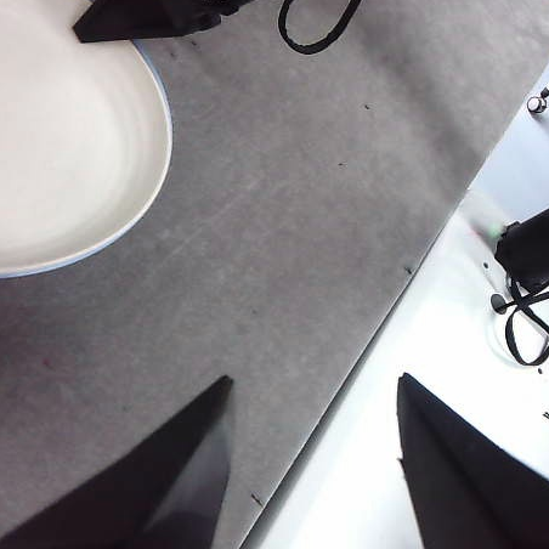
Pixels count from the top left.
The white plate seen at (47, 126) lies at roughly 30.7 cm from the camera.
To reach the white plate, the hand has to go left.
